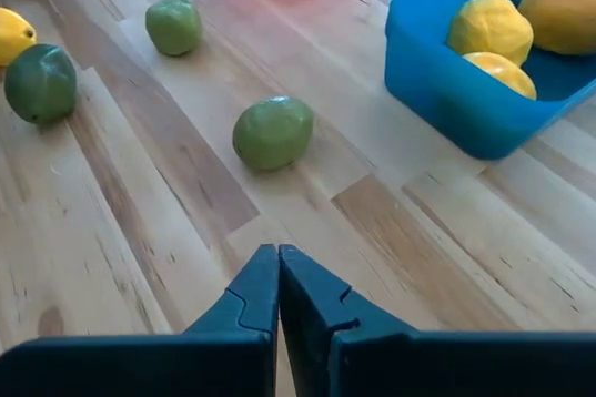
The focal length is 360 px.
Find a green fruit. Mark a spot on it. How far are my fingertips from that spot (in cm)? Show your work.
Where the fingertips would meet: pixel (283, 259), depth ≈ 10.9 cm
Green fruit: pixel (40, 74), depth ≈ 28.1 cm
Ahead = object depth − fingertip depth = 28.1 − 10.9 = 17.2 cm
Right of the fingertips ≈ -17.5 cm
Down from the fingertips ≈ -11.6 cm
Total distance = √(ahead² + right² + down²) = √(17.2² + (-17.5)² + (-11.6)²) = 27.1 cm
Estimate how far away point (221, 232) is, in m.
0.245
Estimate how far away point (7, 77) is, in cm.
28.3
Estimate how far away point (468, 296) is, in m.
0.209
